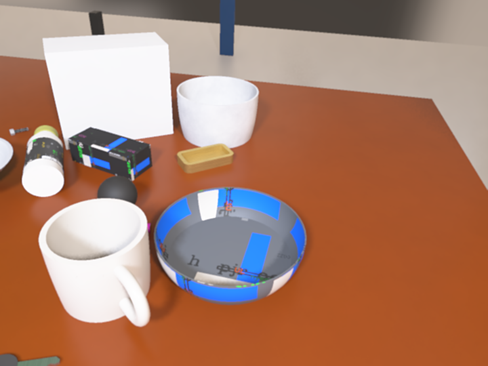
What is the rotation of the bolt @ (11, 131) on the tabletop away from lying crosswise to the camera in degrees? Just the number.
36
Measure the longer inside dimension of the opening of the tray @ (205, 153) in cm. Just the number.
6
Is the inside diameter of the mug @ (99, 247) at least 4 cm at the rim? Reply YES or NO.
YES
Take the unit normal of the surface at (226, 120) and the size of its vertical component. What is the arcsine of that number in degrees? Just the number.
3
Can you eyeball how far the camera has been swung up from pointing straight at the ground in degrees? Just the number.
56
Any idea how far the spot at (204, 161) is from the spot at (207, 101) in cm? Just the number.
17
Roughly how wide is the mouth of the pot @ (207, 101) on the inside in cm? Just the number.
12
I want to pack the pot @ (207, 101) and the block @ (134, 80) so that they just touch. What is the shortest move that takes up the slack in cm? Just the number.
1
